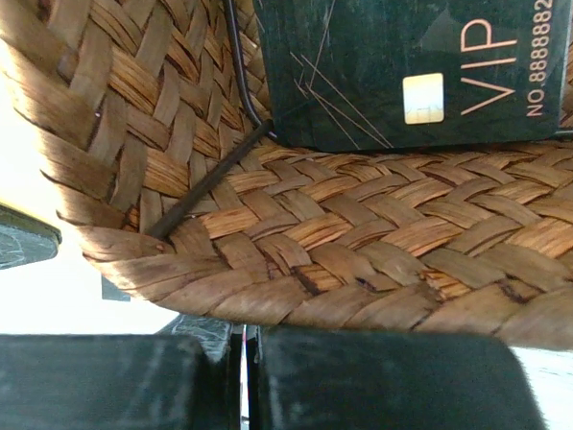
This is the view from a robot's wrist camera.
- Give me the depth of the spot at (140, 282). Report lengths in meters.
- About 0.061 meters
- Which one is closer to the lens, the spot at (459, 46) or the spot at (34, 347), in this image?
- The spot at (34, 347)
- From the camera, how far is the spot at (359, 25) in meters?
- About 0.096 meters
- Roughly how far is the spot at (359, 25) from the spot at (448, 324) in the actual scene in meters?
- About 0.072 meters
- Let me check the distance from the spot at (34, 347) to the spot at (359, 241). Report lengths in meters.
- About 0.050 meters
